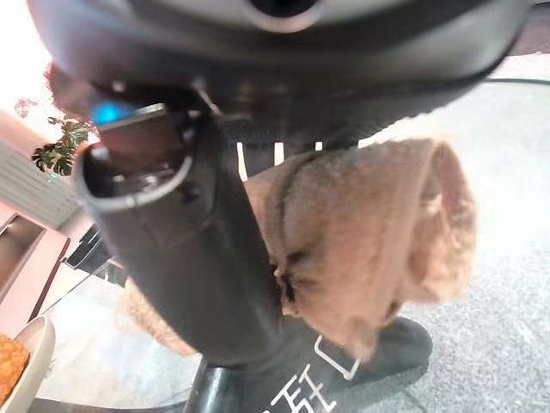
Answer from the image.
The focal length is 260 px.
Question: When you look at this photo, can you tell me which of the two, point column 486, row 301 or point column 193, row 165, is positioned farther away from the camera that took it?
Answer: point column 486, row 301

Question: Depth estimate for point column 304, row 135, please. (in inches) Leave out the unit.
Answer: 2.5

Question: Point column 477, row 334 is how far from the camera, in inches? Leave out the unit.
Answer: 14.7

Question: What is the depth value of point column 254, row 138, in inches? Leave out the unit.
Answer: 2.6

Question: between point column 516, row 281 and point column 240, row 125 which is further from camera
Answer: point column 516, row 281

Question: Please compute the straight-line distance between point column 193, row 165 and point column 240, row 125. (in inches) Leave out the unit.
Answer: 0.7

Question: Say how far point column 477, row 334 is from point column 516, row 281. (in inches) Leave out the unit.
Answer: 3.9

